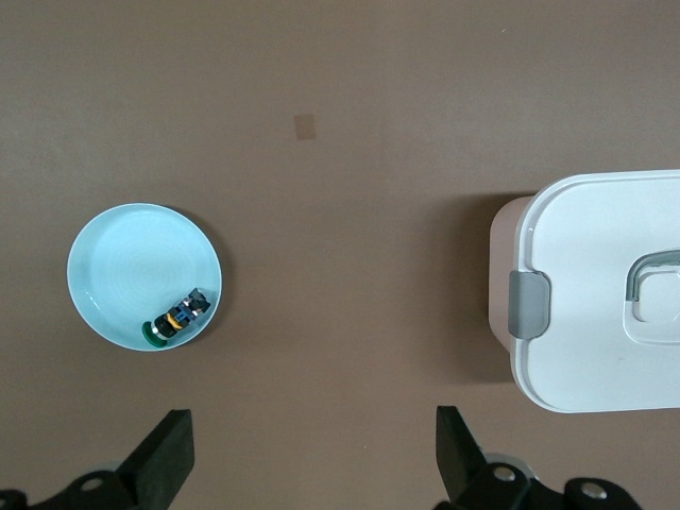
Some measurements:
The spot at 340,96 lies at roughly 19.4 inches from the camera.
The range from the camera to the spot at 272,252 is 20.5 inches.
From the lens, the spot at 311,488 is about 22.7 inches away.
